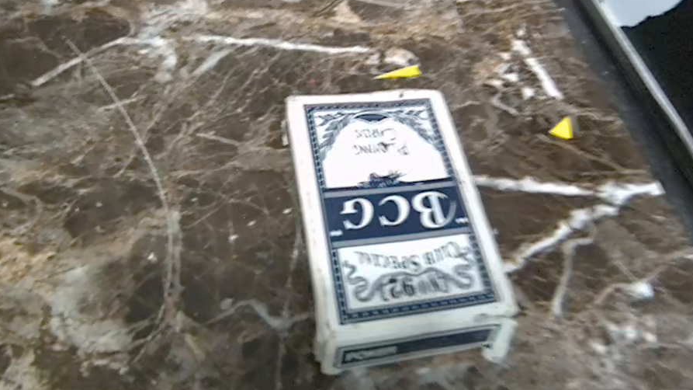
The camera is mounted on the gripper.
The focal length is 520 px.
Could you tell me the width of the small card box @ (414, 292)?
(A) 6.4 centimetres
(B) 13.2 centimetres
A
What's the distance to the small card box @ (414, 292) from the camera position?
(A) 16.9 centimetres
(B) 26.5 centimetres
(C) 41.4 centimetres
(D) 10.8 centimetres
A
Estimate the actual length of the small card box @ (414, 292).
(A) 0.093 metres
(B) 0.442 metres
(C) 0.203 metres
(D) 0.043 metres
A
